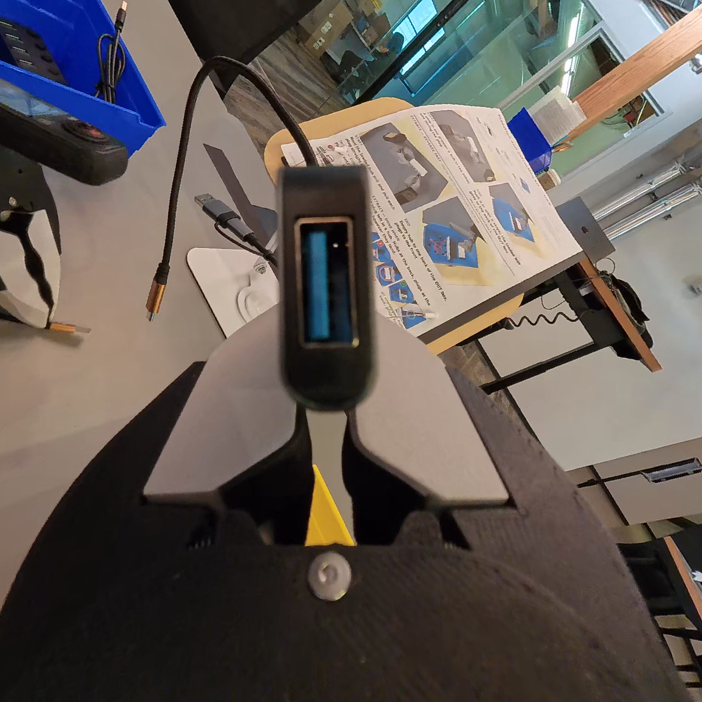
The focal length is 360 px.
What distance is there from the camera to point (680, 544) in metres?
2.22

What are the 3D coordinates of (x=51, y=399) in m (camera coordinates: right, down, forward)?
(-0.246, 0.039, 0.279)

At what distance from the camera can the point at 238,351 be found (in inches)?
3.74

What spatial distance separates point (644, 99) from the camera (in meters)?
3.21

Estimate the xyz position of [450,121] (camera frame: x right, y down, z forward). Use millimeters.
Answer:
(142, -334, 507)

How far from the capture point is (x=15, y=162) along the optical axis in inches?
8.94

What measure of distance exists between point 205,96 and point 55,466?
78.3cm

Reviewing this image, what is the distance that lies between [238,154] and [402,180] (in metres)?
0.43

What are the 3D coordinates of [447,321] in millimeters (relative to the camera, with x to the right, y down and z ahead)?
(114, -38, 436)

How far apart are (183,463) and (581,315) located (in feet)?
5.84

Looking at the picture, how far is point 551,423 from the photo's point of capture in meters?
4.47

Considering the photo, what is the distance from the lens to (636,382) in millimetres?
4027

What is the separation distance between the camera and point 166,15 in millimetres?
748

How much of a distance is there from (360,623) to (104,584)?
0.04 metres

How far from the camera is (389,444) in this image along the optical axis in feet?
0.24

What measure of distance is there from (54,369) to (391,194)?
0.41m

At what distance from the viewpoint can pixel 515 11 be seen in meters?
4.00

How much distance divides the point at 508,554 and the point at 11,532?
12.55 inches
